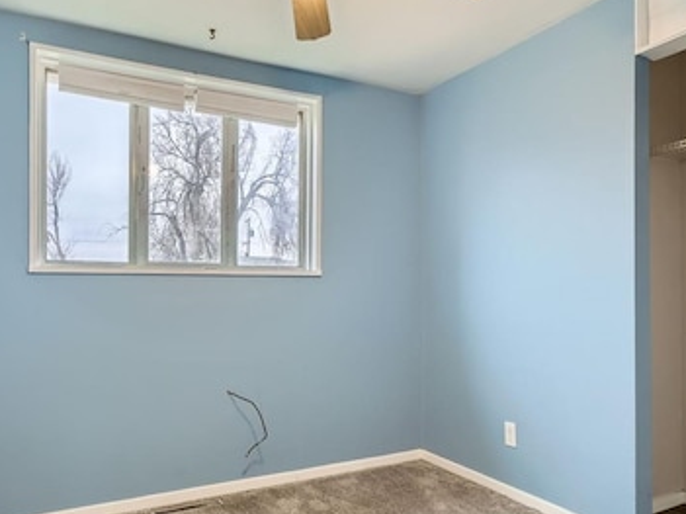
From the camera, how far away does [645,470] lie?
2296 mm

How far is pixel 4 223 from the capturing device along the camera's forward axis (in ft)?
8.83

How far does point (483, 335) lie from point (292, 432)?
48.5 inches

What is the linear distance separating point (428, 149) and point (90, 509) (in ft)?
9.06

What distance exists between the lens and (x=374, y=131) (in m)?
3.63

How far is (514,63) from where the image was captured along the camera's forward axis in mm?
3010

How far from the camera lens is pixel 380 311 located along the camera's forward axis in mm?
3594

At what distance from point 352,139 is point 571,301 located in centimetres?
166

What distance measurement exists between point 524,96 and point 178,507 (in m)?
2.74

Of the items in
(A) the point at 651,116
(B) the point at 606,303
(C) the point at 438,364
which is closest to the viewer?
(B) the point at 606,303

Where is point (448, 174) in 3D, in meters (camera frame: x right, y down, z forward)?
(0.66, -0.50, 3.51)

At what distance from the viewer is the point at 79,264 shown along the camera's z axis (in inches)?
113

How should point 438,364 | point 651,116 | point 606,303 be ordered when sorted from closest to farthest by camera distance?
1. point 606,303
2. point 651,116
3. point 438,364

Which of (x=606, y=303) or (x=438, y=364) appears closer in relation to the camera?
(x=606, y=303)

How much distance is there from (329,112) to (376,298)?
3.83 ft

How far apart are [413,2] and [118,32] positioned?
4.82 ft

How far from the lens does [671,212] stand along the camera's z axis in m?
2.90

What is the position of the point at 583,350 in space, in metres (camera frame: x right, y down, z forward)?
(1.11, 0.43, 2.55)

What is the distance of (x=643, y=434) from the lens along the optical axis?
2.30 metres

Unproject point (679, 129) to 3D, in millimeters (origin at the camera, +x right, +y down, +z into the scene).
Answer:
(1780, -669, 2958)

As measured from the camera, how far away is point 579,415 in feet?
8.37

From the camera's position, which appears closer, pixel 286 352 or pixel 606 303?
pixel 606 303
